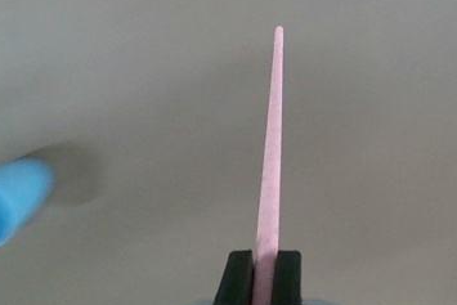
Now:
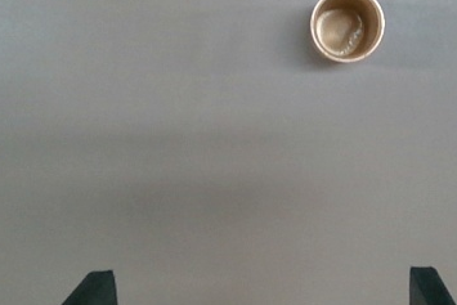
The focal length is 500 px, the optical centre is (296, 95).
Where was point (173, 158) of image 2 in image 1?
[359, 110]
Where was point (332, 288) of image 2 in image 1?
out of view
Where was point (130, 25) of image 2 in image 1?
out of view
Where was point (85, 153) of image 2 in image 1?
[259, 140]
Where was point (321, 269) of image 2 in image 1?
out of view
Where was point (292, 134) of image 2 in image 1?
out of view
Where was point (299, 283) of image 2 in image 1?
out of view
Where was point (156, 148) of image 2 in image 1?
[336, 106]
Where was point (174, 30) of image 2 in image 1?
out of view
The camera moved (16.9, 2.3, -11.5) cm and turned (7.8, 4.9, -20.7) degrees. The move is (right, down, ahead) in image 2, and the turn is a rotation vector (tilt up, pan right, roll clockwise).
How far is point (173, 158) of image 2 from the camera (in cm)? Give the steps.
Same point in image 1: (359, 110)
Lens distortion: small
With the camera's turn undone = (359, 110) rotated by (-7.8, -4.9, 20.7) degrees = (296, 191)
Shift in x = 296 - 173 = 123 px
Pixels from centre = 296 - 296 = 0 px
Depth = (focal length * move right - pixels from centre * move ahead) / shift = (500 * 16.9 - 0 * (-11.5)) / 123 = (8450 - 0) / 123 = 8450 / 123 = 68.7 cm
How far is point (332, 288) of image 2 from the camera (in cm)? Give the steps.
Same point in image 1: out of view, so can't triangulate
Depth: about 69.8 cm
